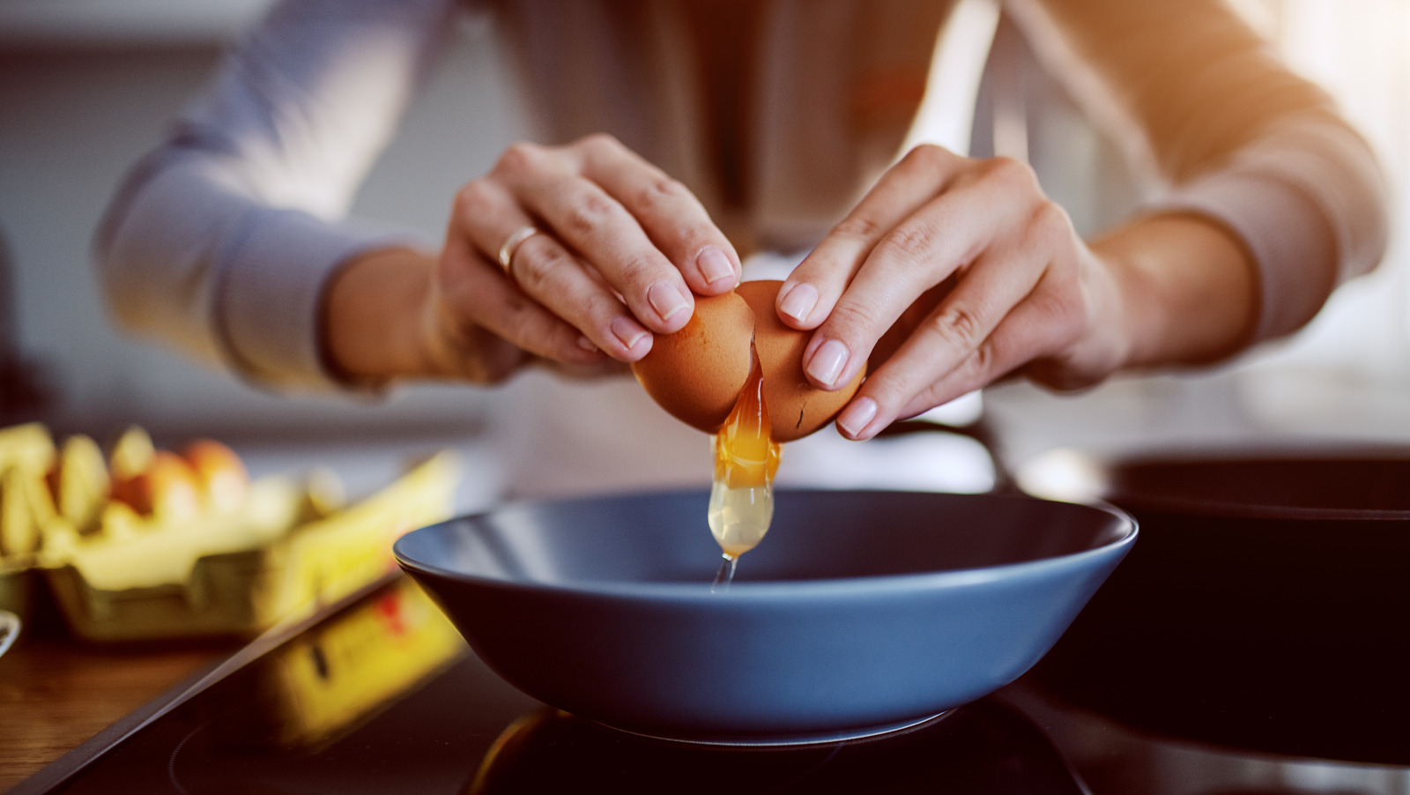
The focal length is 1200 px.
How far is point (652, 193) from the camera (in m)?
0.390
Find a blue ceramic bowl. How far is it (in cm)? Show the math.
Pixel: (780, 615)
Opposite edges: (448, 609), (1102, 581)
Size in pixels = sqrt((1102 - 448)^2 + (609 - 581)^2) = 655 px
True size: about 15.7 cm
Depth = focal length * true size / size in pixels = 1200 * 15.7 / 655 = 28.8 cm
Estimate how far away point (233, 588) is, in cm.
42.9
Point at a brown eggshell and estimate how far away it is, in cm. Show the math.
Pixel: (787, 369)
Opposite edges: (752, 282), (814, 430)
Size in pixels = sqrt((814 - 752)^2 + (430 - 282)^2) = 160 px
True size: about 4.9 cm
Depth = focal length * true size / size in pixels = 1200 * 4.9 / 160 = 36.8 cm
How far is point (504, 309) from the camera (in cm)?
42.3
